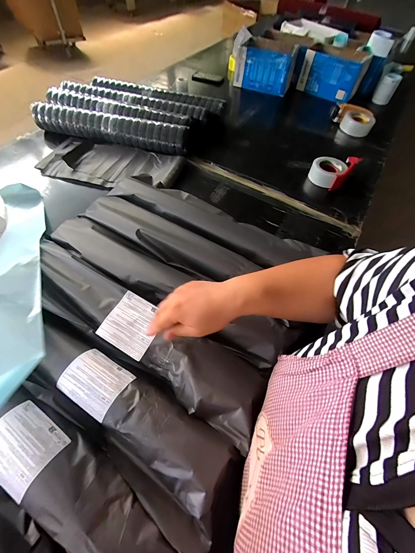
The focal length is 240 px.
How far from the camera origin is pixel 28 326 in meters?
0.399

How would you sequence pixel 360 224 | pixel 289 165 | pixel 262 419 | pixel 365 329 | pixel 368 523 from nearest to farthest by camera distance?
pixel 368 523, pixel 365 329, pixel 262 419, pixel 360 224, pixel 289 165

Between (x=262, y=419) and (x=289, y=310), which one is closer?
(x=262, y=419)

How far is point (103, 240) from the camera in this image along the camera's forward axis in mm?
543

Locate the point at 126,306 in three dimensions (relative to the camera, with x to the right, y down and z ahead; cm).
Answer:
(-15.8, 5.7, 46.2)

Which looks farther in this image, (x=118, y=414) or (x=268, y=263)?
(x=268, y=263)

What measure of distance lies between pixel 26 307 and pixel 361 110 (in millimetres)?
1443

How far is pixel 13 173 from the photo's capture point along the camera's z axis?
79.7cm

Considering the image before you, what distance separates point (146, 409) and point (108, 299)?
0.215m

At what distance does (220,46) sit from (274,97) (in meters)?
1.006

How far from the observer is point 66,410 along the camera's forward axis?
389 millimetres

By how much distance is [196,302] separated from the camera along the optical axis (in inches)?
12.83

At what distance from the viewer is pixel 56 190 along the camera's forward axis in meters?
0.746

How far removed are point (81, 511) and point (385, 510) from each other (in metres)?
0.345

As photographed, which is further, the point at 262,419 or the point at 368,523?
the point at 262,419

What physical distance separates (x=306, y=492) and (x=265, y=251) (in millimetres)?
440

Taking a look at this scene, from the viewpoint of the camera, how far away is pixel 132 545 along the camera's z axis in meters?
0.292

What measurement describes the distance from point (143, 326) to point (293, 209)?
58.8cm

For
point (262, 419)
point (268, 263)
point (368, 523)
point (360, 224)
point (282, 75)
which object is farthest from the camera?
point (282, 75)

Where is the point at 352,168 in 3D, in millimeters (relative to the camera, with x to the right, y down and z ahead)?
(501, -372, 822)

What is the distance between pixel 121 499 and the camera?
1.054 feet

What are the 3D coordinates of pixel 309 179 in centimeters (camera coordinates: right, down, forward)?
(37.1, -35.1, 86.3)

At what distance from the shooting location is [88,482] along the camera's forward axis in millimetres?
323
